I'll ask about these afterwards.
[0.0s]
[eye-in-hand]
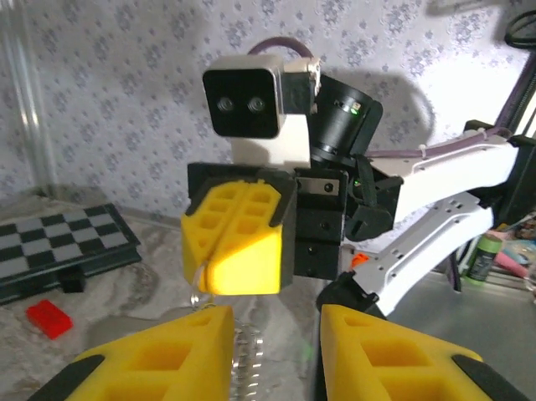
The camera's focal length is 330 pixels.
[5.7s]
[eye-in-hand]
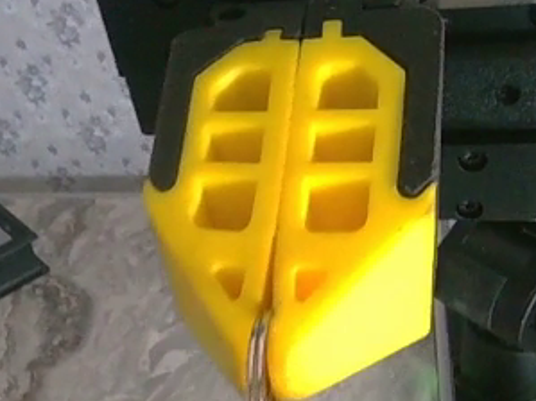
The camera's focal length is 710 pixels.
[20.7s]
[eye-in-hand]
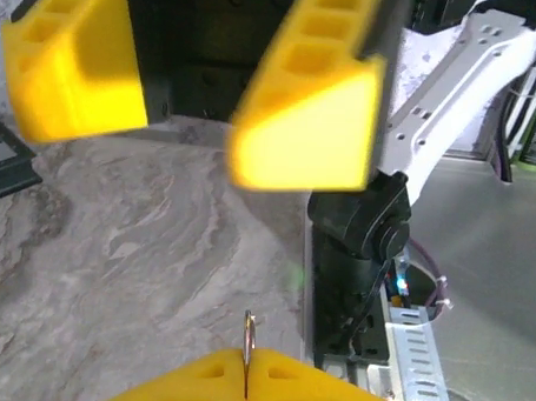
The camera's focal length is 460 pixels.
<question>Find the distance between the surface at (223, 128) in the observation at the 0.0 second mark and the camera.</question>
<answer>19.2 cm.</answer>
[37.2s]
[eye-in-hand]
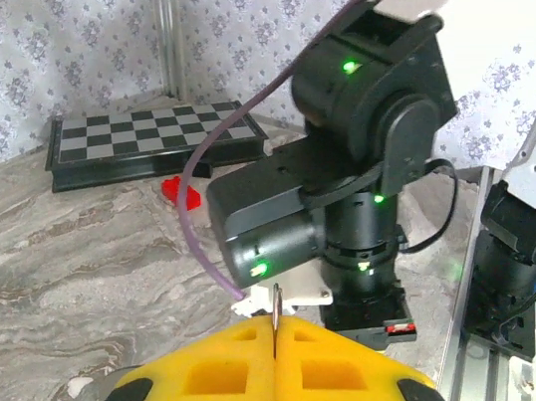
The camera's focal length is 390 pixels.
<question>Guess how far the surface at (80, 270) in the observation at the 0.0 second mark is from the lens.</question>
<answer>56.7 cm.</answer>
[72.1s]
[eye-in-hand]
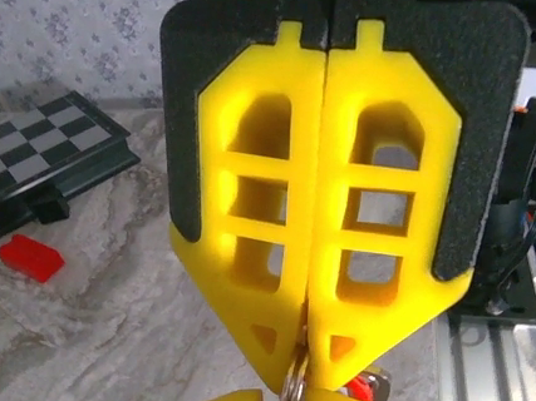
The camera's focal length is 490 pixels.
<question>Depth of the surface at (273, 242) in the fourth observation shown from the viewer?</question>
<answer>22.6 cm.</answer>
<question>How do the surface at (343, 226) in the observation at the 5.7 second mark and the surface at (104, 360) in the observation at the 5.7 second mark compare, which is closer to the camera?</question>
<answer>The surface at (343, 226) in the observation at the 5.7 second mark.</answer>
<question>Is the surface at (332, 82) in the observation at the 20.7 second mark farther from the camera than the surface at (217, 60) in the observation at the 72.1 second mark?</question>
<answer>Yes.</answer>
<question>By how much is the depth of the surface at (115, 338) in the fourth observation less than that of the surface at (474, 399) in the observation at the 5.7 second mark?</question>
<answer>7.4 cm.</answer>
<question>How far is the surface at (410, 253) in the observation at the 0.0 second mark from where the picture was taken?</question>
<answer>42.6 cm.</answer>
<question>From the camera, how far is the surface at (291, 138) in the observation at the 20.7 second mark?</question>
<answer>10.0 cm.</answer>
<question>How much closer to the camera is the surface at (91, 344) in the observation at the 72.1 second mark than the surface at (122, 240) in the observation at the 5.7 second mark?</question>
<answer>25.8 cm.</answer>
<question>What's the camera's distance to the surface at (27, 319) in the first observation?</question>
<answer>49.5 cm.</answer>
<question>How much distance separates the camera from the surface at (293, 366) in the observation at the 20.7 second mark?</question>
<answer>8.2 cm.</answer>
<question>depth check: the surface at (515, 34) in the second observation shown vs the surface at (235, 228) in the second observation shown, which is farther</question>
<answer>The surface at (515, 34) in the second observation shown.</answer>
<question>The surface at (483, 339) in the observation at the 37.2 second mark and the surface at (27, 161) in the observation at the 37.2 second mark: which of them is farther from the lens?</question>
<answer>The surface at (27, 161) in the observation at the 37.2 second mark.</answer>
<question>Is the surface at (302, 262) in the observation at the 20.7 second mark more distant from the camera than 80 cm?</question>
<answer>No.</answer>
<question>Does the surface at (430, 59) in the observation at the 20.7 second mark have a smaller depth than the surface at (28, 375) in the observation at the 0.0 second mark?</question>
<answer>No.</answer>
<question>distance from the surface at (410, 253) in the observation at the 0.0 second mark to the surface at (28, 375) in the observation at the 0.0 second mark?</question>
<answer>52.3 cm.</answer>
